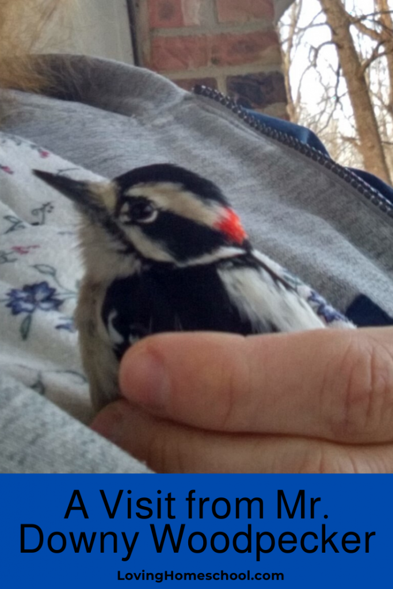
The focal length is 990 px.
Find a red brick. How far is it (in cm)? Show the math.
Pixel: (213, 50)
Endpoints: (151, 56), (278, 46)
Size in pixels = √((278 − 151)² + (56 − 46)²) = 127 px
Real size ≈ 17.0 cm
Distance from the camera = focal length × real size ÷ size in pixels = 990 × 17.0 ÷ 127 = 132.5 cm
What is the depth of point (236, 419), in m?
0.48
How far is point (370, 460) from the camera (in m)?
0.52
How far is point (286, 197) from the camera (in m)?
0.85
